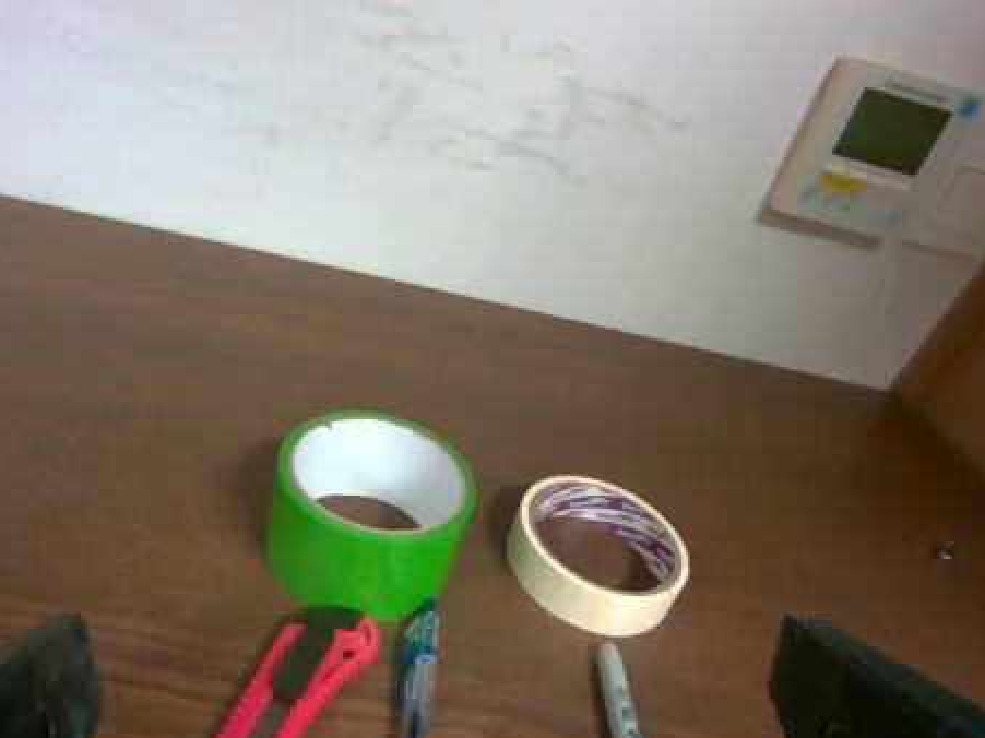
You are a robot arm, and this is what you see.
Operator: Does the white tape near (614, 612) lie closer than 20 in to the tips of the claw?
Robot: Yep
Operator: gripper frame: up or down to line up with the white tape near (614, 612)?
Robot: Down
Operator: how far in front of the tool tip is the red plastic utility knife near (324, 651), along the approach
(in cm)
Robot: Around 14 cm
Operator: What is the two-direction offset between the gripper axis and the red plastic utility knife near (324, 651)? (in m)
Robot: 0.05 m to the left / 0.14 m down
